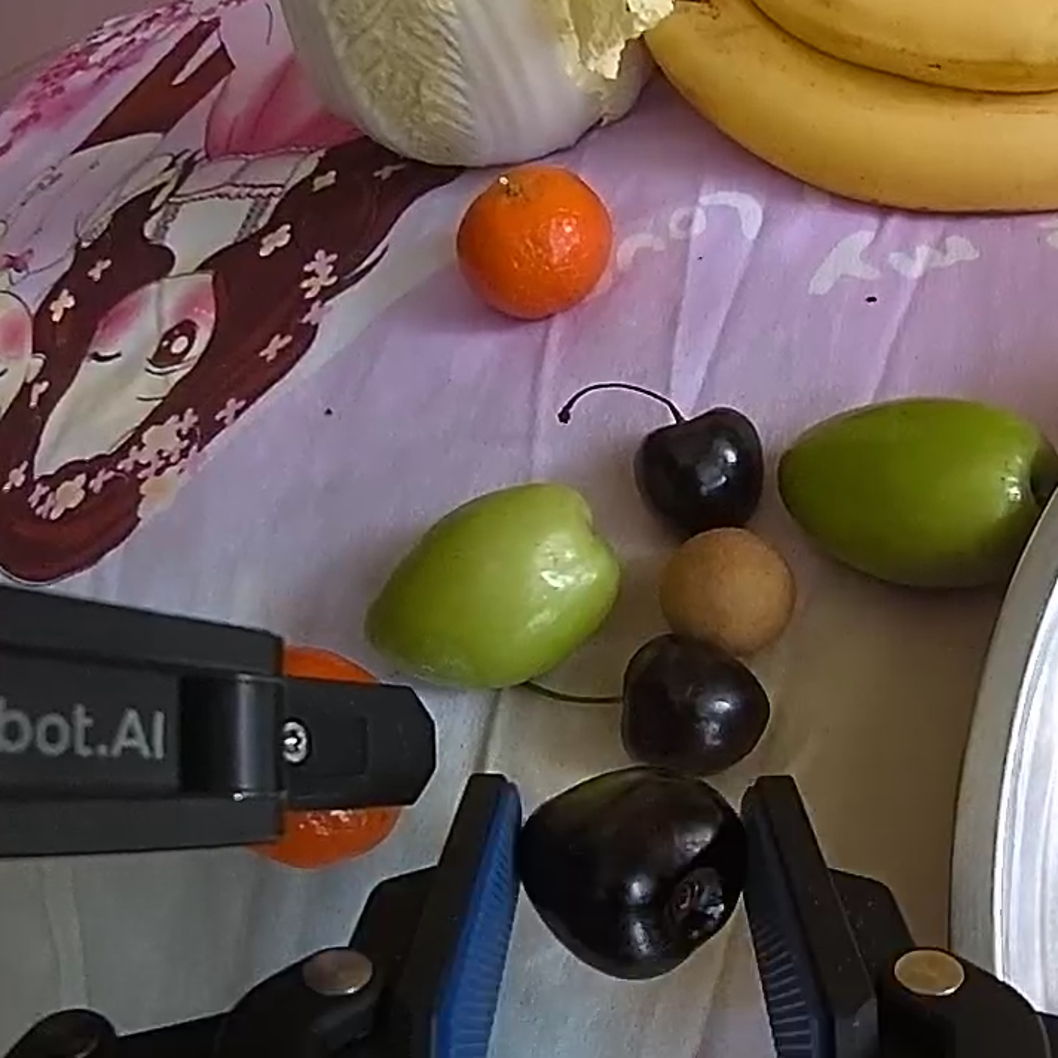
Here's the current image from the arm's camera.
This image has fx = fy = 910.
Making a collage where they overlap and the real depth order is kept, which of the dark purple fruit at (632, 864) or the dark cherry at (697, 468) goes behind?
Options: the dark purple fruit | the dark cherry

the dark cherry

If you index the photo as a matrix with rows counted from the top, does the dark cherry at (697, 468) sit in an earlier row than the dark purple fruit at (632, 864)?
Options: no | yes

yes

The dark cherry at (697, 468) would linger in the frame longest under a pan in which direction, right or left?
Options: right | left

right

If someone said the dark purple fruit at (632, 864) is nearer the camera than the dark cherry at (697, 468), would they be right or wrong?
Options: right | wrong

right

